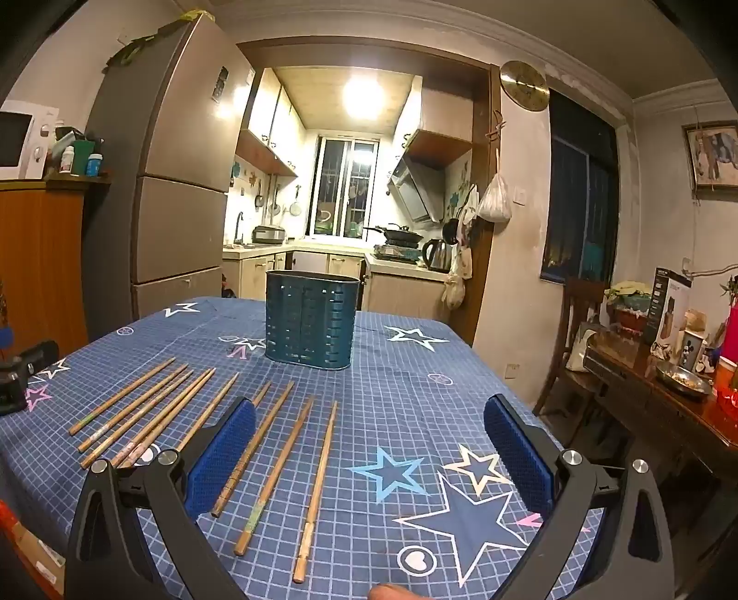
Ranking the surface at x=417, y=118 and the surface at x=436, y=331 by depth, the farther comes out as the surface at x=417, y=118.
Ranking the surface at x=267, y=243 and the surface at x=261, y=311 by depth, the farther comes out as the surface at x=267, y=243.
Ranking the surface at x=359, y=162 and the surface at x=407, y=243 by depth, the farther comes out as the surface at x=359, y=162.
Relative to the camera, the surface at x=258, y=284 sits at a depth of 2.0 m.
